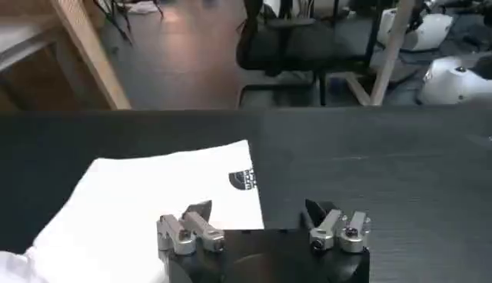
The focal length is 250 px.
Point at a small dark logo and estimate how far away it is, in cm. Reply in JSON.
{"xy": [240, 179], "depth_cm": 26.0}
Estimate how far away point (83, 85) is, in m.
0.97
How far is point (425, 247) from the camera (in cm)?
19.6
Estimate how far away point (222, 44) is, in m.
2.81
